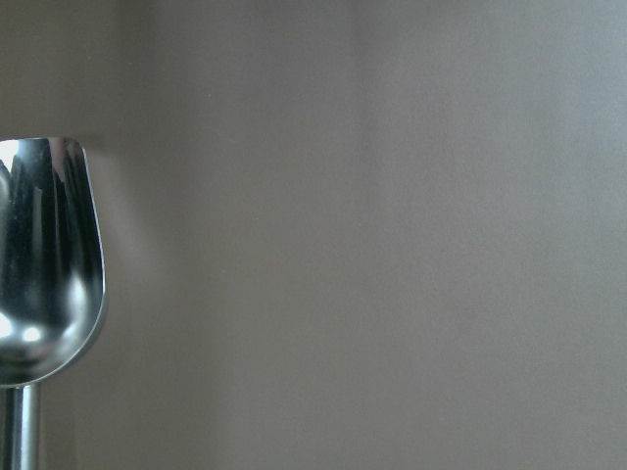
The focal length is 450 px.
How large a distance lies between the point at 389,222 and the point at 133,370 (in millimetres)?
189

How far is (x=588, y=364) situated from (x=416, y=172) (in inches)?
6.75

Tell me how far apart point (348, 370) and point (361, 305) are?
0.140 feet

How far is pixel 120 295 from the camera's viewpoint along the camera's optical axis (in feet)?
0.94

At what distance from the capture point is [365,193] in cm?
29.4

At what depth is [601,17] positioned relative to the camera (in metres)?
0.30

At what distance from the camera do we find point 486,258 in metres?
0.30

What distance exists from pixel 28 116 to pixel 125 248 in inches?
4.07

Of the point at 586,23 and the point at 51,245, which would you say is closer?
the point at 51,245

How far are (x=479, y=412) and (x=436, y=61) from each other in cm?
23.2

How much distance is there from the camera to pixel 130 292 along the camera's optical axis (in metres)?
0.29

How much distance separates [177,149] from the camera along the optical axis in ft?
0.95

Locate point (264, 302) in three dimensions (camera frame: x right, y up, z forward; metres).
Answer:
(-0.033, -0.044, 0.292)

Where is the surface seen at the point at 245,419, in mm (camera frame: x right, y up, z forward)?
(-45, -120, 291)

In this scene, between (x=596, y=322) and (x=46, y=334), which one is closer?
(x=46, y=334)

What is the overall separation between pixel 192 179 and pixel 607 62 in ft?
0.94

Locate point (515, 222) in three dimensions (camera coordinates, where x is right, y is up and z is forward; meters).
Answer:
(0.132, 0.007, 0.298)

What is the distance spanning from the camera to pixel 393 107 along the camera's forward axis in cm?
29.5

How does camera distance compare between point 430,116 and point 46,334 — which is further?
point 430,116

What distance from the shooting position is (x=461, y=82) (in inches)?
11.69

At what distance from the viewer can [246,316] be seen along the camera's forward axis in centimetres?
29.1
